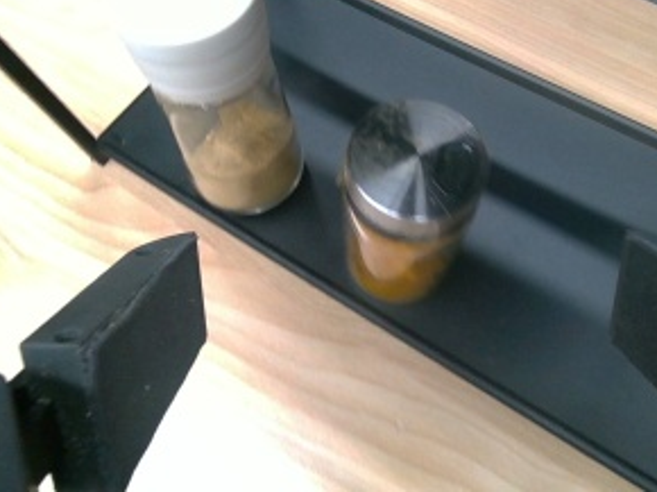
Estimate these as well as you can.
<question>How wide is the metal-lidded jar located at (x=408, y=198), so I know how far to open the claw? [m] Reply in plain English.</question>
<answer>About 0.053 meters, judging by the image.</answer>
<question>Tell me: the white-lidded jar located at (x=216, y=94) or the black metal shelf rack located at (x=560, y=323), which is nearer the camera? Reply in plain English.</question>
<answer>The white-lidded jar is nearer the lens.</answer>
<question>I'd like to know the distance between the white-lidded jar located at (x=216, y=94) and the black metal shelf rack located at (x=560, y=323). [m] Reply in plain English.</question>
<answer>I'd say 0.221 meters.</answer>
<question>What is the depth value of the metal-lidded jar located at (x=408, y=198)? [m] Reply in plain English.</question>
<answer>Approximately 0.187 meters.</answer>
